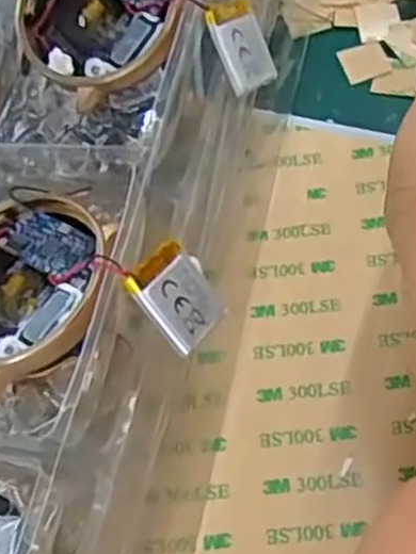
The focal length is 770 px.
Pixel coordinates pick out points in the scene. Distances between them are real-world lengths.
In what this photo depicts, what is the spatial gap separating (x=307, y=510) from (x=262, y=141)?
12.0cm

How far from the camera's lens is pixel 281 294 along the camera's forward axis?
22.8 centimetres

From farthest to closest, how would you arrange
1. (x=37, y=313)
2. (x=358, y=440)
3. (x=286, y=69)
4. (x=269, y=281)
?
(x=286, y=69) → (x=269, y=281) → (x=358, y=440) → (x=37, y=313)

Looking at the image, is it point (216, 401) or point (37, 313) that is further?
point (216, 401)

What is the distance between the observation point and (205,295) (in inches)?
7.01

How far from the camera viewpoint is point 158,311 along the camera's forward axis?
169mm

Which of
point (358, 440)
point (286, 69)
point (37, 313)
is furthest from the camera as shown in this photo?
point (286, 69)

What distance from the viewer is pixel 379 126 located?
0.824 ft

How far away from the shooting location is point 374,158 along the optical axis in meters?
0.245

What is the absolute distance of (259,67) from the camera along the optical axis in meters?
0.208

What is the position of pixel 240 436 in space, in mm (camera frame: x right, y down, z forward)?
(9, 44, 210)

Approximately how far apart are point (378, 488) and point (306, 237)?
0.080 meters

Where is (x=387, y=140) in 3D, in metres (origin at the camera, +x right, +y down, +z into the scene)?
(0.058, -0.044, 0.247)

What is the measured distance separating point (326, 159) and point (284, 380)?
0.250 ft

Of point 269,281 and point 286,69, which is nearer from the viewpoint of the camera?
point 269,281

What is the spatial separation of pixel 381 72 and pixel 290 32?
0.120ft

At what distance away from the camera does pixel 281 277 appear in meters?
0.231

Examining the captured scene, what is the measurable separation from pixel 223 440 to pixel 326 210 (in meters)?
0.079

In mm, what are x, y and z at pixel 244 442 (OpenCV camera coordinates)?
(10, 46, 209)

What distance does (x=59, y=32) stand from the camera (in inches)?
8.60

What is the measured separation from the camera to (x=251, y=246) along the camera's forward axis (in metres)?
0.238

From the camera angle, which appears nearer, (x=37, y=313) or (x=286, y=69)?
(x=37, y=313)
